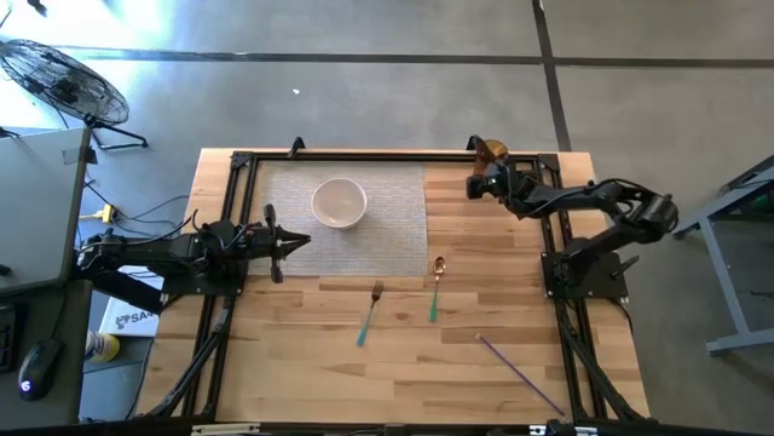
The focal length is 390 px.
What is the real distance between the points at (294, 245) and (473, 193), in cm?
49.0
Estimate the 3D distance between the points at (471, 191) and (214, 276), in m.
0.688
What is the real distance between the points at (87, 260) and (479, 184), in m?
0.955
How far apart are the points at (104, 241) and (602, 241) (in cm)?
107.0
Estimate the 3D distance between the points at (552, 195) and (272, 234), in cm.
63.8
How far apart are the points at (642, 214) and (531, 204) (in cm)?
23.3
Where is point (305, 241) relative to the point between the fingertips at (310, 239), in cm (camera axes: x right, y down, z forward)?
-0.9, 0.5, -1.1
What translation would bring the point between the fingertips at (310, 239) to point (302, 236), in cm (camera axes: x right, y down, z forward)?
-1.5, -0.6, -1.0
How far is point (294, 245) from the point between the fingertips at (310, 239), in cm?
4.2
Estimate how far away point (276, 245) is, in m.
0.910
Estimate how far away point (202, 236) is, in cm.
79.6
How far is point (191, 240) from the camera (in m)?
0.863
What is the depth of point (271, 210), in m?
0.906
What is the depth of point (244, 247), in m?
0.873
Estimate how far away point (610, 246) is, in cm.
80.4
